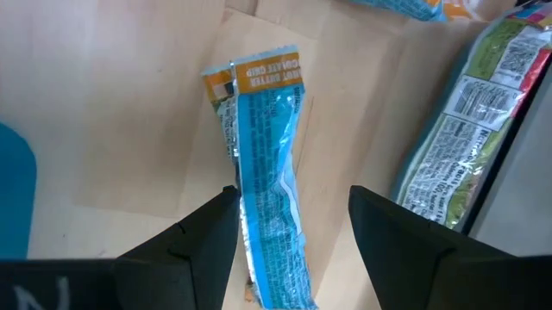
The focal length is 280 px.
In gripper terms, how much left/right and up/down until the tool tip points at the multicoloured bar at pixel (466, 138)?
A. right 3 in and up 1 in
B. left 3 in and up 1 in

A

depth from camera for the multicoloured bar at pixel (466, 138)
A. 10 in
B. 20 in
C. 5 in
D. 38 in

C

